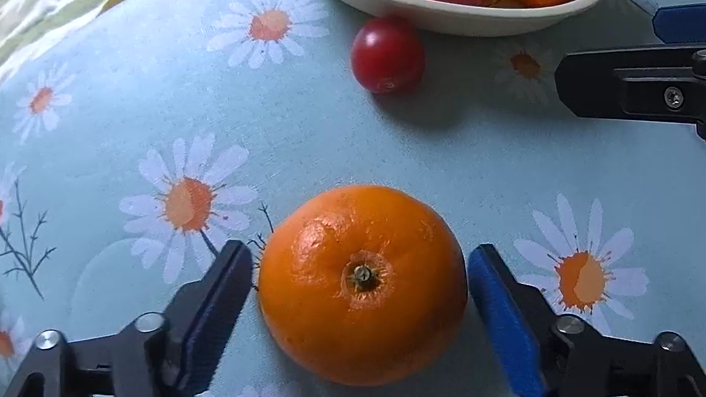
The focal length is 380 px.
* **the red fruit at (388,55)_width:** 2.9 cm.
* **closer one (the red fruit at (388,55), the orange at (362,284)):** The orange.
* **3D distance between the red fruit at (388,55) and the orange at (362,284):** 9.0 cm.
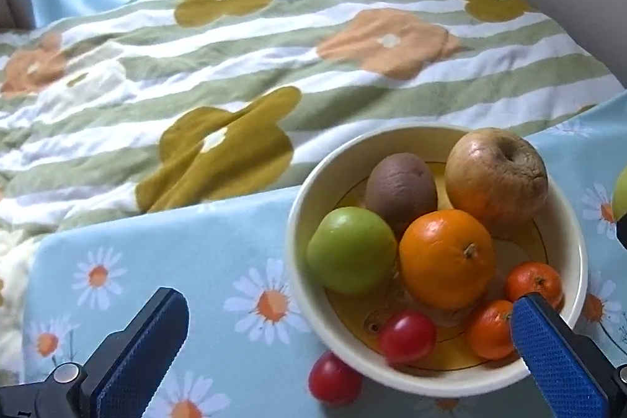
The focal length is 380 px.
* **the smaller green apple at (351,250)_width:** 5.2 cm.
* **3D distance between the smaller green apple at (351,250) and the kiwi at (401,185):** 6.2 cm.
